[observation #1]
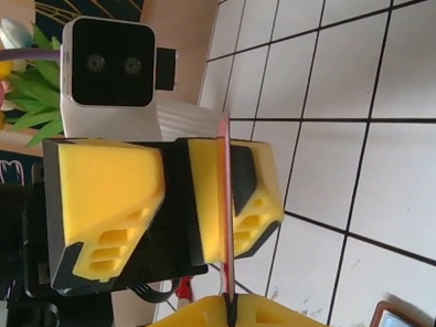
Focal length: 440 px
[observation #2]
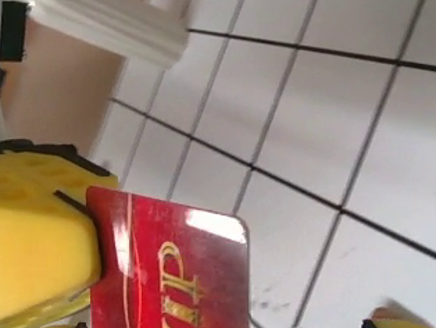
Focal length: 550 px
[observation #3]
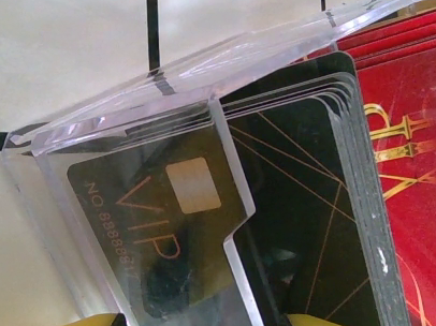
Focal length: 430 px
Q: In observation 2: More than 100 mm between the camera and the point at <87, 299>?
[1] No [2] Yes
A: [2] Yes
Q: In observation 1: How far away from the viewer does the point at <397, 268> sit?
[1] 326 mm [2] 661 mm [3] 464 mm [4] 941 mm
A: [1] 326 mm
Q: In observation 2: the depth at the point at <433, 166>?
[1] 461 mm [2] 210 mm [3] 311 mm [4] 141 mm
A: [3] 311 mm
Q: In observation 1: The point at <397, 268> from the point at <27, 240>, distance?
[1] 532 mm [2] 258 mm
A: [2] 258 mm
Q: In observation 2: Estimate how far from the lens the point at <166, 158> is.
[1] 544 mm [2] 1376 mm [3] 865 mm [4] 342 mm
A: [1] 544 mm
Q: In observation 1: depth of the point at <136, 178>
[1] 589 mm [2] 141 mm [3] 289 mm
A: [2] 141 mm
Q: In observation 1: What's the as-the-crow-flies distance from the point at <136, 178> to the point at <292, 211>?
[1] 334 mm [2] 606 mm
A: [1] 334 mm
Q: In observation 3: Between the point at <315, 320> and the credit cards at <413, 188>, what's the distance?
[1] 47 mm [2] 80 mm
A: [1] 47 mm
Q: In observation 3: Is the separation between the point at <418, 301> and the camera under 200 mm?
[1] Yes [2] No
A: [1] Yes
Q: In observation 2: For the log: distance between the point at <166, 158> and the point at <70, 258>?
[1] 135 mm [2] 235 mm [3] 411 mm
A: [3] 411 mm
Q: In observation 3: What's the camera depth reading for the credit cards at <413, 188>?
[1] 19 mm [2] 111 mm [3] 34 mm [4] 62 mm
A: [2] 111 mm
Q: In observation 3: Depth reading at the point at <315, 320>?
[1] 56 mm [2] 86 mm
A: [2] 86 mm
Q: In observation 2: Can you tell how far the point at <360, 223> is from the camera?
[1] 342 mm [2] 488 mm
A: [1] 342 mm
